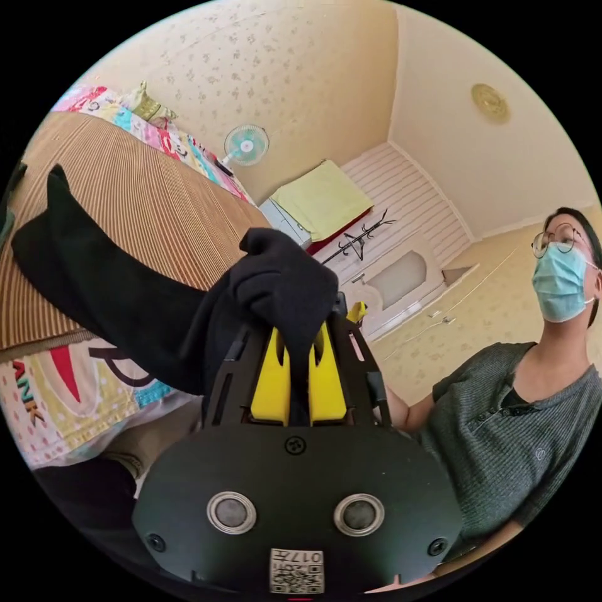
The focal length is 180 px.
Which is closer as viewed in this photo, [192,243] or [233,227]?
[192,243]

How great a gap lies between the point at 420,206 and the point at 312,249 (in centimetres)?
193.5

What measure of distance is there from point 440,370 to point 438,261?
7.421 feet

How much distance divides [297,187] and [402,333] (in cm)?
230.4

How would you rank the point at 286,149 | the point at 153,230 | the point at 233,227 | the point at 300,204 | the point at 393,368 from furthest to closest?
the point at 300,204, the point at 286,149, the point at 393,368, the point at 233,227, the point at 153,230

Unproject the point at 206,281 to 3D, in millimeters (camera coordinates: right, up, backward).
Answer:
(-214, 46, -371)

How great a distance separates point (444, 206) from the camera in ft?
7.006

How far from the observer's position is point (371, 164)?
235.2 centimetres

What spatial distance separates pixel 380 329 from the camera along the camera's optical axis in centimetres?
246.3

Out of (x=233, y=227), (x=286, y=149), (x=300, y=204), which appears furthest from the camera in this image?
(x=300, y=204)

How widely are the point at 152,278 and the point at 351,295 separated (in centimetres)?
246.3

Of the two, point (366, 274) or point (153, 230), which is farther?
point (366, 274)

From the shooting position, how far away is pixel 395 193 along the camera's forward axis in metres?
2.301

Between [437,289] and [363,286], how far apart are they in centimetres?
118.6

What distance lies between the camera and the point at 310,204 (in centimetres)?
225.8

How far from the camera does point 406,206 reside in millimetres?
2276

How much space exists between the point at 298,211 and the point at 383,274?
4.869 feet

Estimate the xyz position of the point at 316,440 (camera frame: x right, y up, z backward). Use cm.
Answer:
(0.5, -4.4, -4.6)

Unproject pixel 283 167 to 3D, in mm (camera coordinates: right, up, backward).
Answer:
(-237, 1780, -1993)

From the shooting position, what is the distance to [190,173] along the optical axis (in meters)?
0.629

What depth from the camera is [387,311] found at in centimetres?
241.9

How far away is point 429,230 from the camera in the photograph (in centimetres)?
222.1
